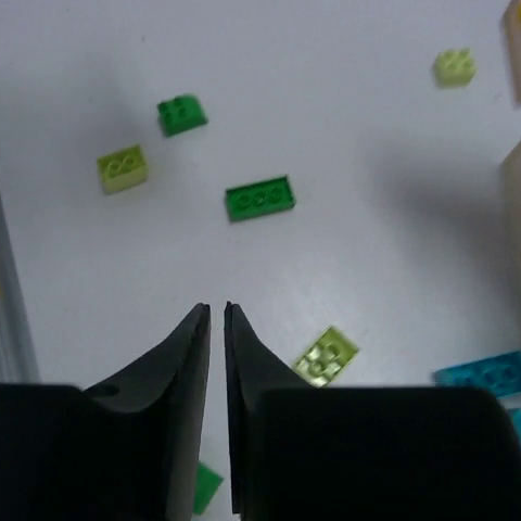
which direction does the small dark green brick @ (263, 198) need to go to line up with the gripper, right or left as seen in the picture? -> Left
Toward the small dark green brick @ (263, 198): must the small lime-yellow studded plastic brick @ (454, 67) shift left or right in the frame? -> Left
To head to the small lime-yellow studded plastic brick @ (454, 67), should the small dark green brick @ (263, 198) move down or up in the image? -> Up
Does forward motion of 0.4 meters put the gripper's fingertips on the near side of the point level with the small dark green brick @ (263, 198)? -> No
